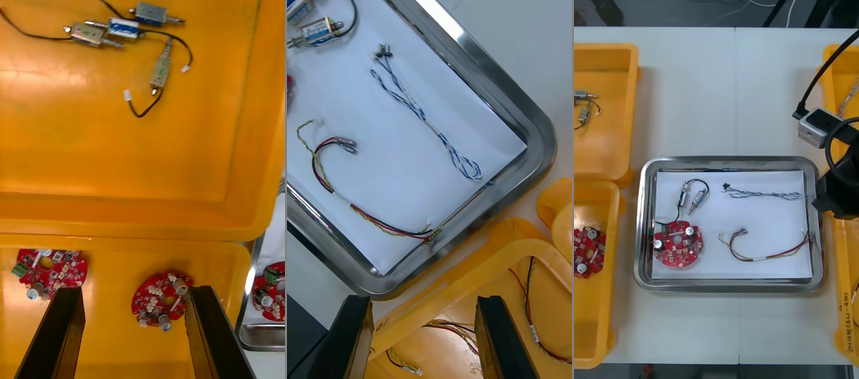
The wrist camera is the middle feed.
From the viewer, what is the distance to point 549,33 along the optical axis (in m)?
0.20

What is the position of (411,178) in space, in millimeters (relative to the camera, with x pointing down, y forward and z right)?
(-11, 244, -14)

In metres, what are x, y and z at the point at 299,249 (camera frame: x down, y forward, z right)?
(0.077, 0.300, -0.161)

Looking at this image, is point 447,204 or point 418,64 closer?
point 418,64

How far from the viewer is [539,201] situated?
0.23m

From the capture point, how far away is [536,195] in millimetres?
231

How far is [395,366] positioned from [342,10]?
42.4 centimetres

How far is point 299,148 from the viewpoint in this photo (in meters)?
0.26

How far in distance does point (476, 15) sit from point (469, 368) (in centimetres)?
39.5

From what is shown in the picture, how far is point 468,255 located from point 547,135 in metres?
0.15

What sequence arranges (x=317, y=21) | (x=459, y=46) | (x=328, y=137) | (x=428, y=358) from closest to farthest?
(x=459, y=46), (x=317, y=21), (x=328, y=137), (x=428, y=358)

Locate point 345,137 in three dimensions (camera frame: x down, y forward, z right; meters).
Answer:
(-0.054, 0.244, -0.083)

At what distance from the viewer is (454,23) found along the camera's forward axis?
0.18 metres

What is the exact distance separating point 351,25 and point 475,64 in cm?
12.5

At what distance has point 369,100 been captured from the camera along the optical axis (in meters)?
0.23

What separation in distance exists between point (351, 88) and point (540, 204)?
0.22 m

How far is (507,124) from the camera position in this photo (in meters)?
0.21

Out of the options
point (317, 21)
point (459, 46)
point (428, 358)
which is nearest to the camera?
point (459, 46)

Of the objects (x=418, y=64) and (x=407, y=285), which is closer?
(x=418, y=64)

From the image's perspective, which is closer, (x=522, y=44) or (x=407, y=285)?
(x=522, y=44)

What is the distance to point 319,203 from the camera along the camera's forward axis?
270 mm

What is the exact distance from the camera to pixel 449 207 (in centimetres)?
24.5

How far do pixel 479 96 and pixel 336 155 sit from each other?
0.515ft
